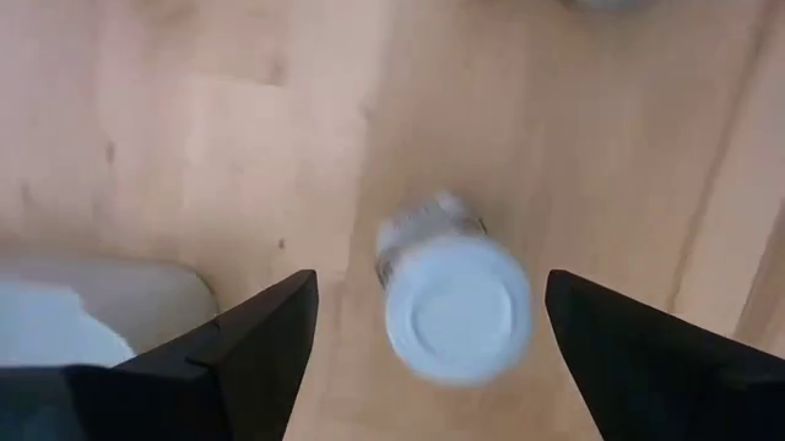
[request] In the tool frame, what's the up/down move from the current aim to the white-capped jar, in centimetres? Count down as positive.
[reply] +0.5
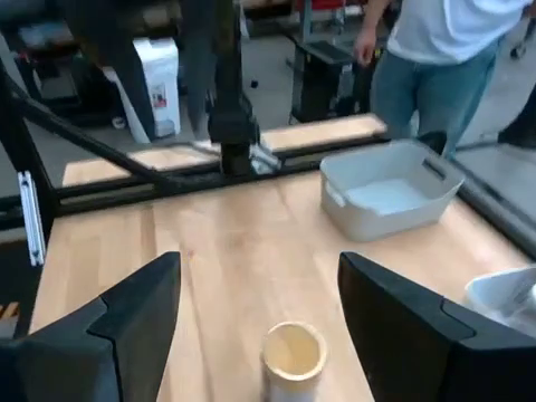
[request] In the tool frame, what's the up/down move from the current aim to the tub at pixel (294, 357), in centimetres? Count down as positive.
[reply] +19.3
